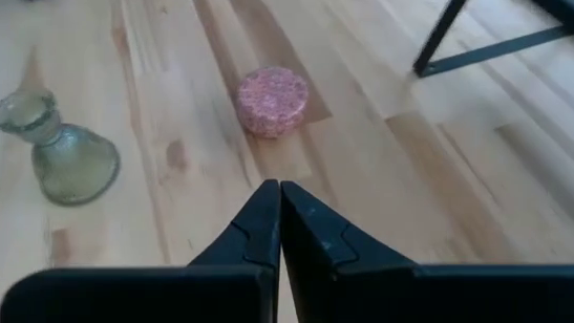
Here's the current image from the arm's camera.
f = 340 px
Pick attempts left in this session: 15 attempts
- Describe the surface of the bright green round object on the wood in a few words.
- it's pink, not green, and speckled
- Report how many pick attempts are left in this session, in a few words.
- 15 attempts
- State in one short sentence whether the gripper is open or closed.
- The gripper is closed.
- Find the distance between the thing @ (272, 102) and the camera. In cm, please.
- approx. 29.3 cm
- What's the minimum gripper opening that fits around the thing @ (272, 102), in cm?
- approx. 6.0 cm
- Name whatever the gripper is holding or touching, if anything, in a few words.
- nothing
